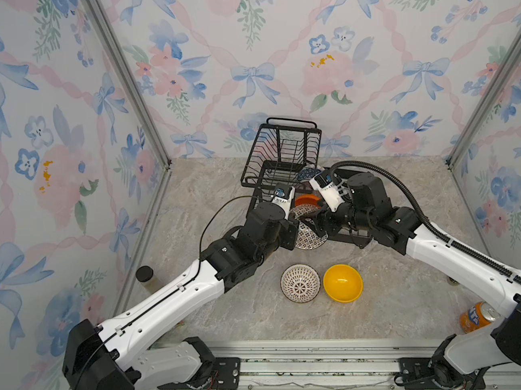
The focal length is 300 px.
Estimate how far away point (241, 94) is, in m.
1.038
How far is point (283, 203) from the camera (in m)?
0.655
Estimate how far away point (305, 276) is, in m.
0.895
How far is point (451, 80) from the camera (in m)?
1.001
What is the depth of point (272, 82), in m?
1.007
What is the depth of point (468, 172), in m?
1.183
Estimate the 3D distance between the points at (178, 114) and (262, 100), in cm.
31.8
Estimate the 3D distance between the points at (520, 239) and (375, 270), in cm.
44.2
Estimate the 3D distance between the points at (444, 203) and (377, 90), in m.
0.479
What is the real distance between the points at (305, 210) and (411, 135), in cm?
66.1
